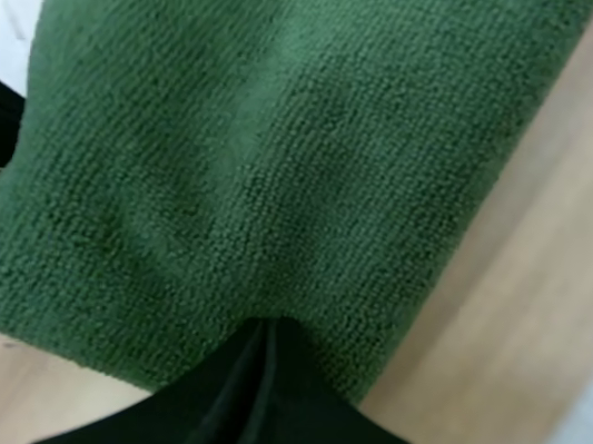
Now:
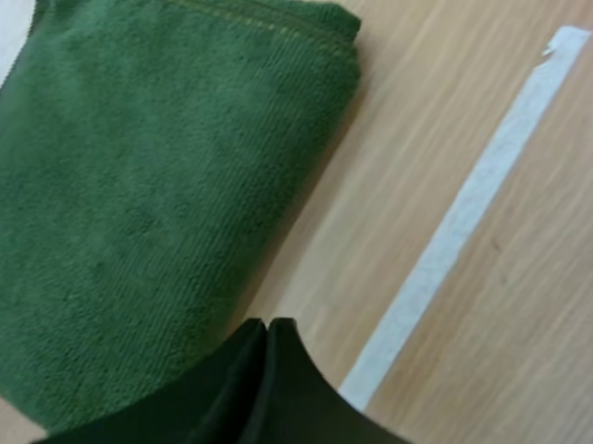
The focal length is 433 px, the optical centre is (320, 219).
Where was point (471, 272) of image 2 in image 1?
out of view
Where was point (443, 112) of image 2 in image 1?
out of view
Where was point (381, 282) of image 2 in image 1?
out of view
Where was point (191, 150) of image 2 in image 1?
out of view
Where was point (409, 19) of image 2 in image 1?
out of view
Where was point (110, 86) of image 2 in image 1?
out of view
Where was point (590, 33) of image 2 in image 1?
out of view
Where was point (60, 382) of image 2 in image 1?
[198, 354]
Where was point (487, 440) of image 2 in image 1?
out of view
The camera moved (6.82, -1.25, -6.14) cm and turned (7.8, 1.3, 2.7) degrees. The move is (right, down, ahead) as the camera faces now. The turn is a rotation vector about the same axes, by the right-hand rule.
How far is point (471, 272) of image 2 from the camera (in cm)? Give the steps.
Match in image 1: out of view, so can't triangulate
Depth by eye ~ 16.2 cm
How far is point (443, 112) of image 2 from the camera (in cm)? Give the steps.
Match in image 1: out of view, so can't triangulate
Depth by eye ~ 18.0 cm
